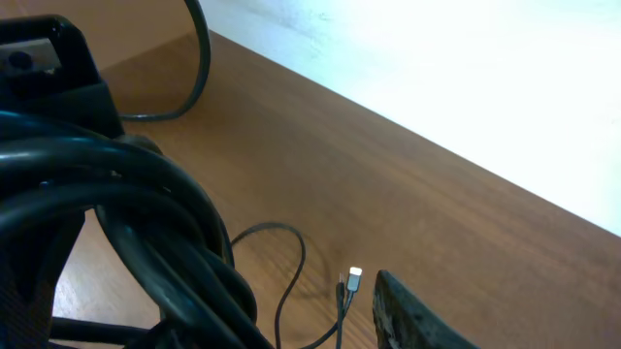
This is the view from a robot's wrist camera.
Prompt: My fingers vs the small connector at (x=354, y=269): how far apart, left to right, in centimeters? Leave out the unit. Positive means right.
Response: +6.9

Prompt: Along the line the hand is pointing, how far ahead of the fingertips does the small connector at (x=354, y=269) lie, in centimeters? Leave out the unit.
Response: 30.8

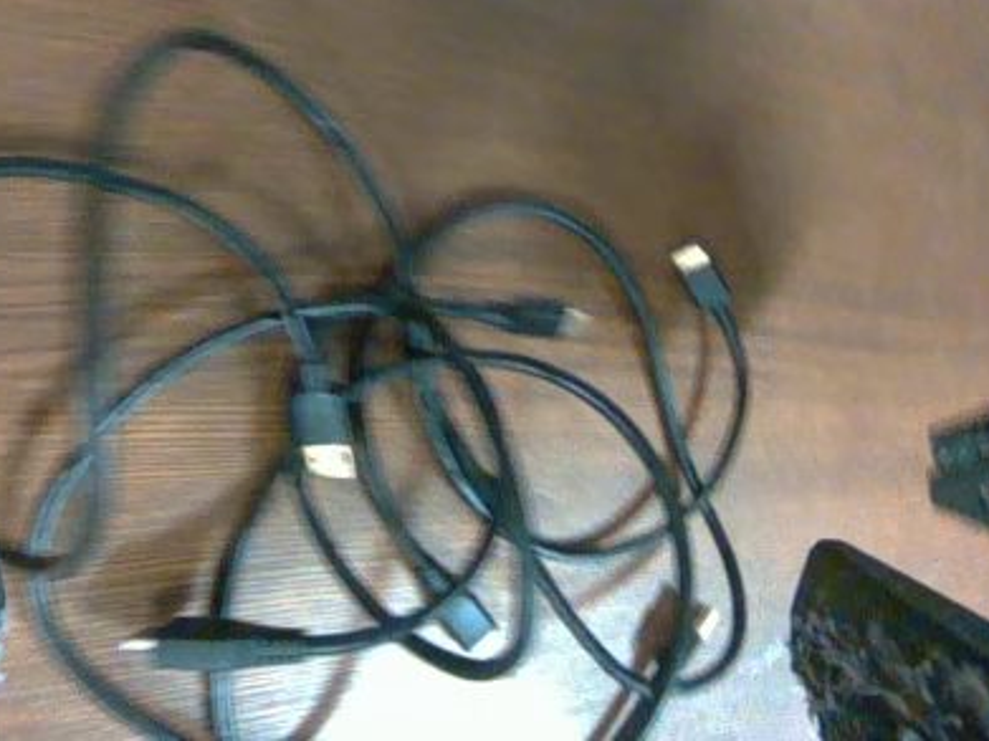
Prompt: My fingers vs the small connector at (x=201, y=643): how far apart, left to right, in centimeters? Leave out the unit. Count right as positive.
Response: -6.2

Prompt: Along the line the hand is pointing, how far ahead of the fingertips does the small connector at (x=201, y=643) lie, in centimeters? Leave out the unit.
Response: 9.8

